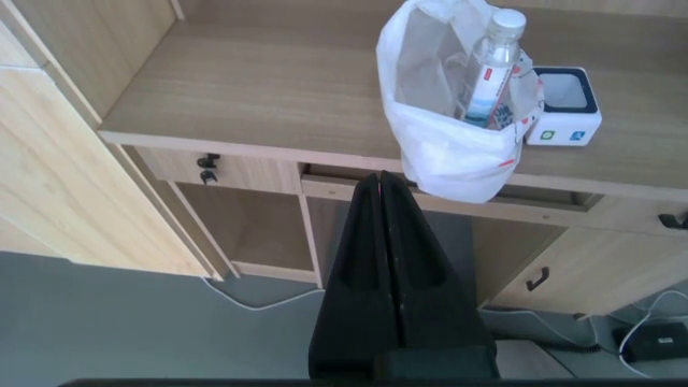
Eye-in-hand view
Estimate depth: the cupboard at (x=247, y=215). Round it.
The camera is 1.13 metres from the cupboard at (x=247, y=215).
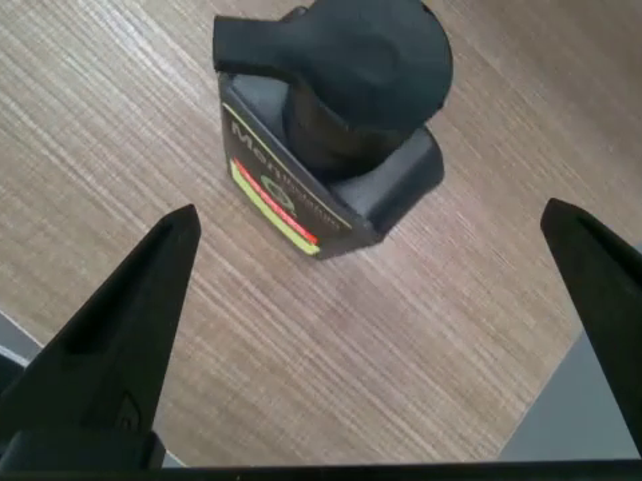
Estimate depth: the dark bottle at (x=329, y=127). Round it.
The camera is 0.09 metres from the dark bottle at (x=329, y=127).
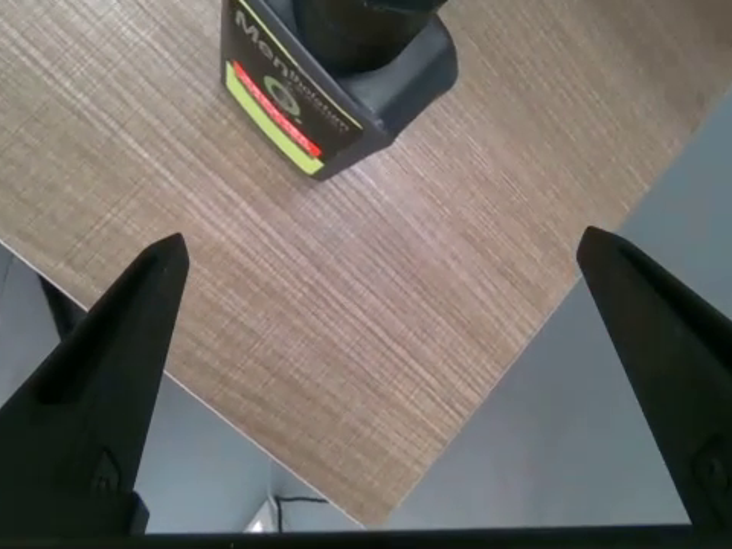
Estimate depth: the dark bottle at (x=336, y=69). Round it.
The camera is 0.13 metres from the dark bottle at (x=336, y=69).
